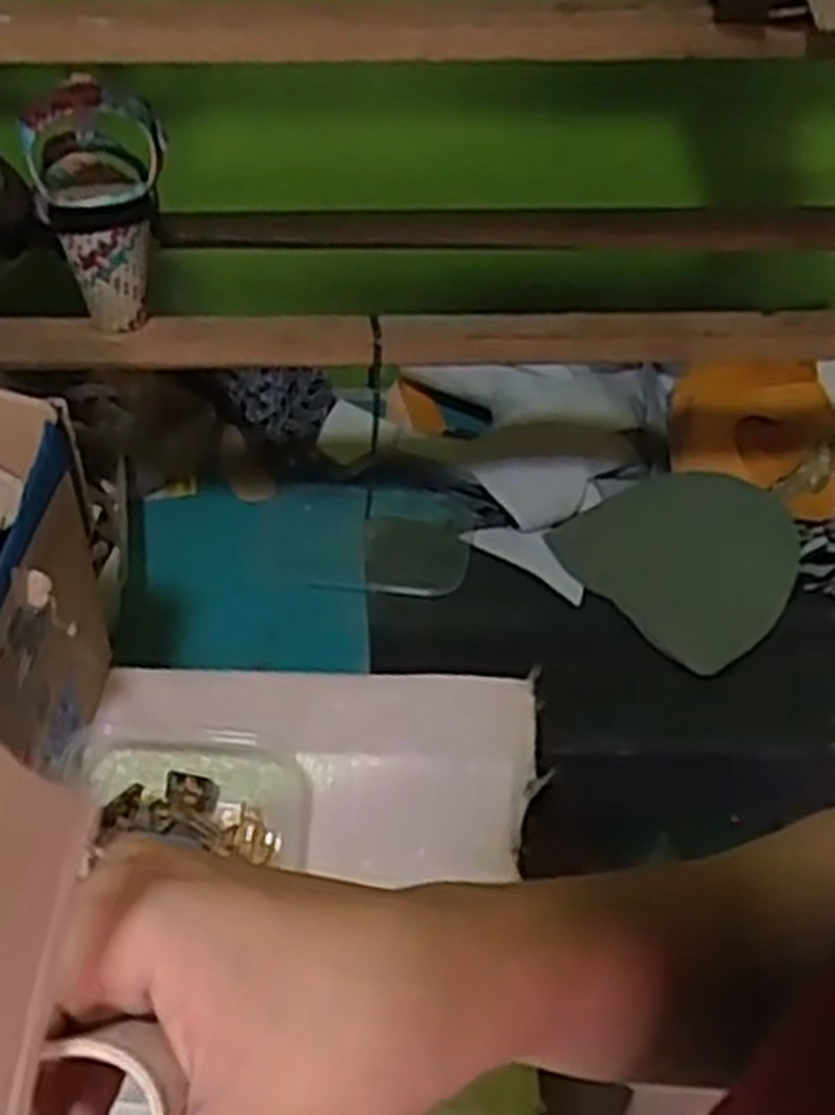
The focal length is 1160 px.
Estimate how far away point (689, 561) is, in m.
0.89
